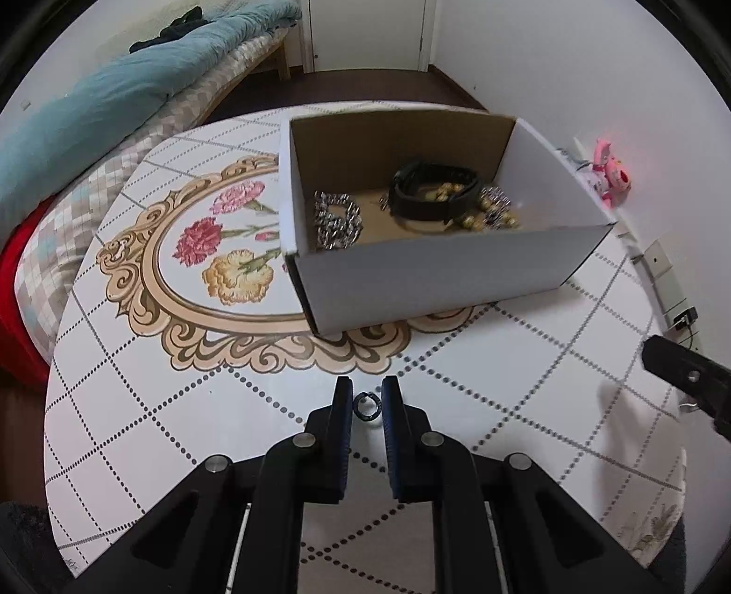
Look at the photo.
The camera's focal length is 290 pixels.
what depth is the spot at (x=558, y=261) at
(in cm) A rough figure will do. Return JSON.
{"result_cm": 14}
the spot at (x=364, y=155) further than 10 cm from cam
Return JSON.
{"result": true}
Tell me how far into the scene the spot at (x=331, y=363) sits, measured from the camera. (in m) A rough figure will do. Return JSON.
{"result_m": 0.15}
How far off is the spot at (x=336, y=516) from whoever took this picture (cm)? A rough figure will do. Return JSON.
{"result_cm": 11}
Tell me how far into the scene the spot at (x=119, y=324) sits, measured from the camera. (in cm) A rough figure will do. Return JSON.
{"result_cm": 15}
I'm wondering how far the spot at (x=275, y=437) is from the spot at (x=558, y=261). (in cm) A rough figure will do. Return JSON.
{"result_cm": 18}
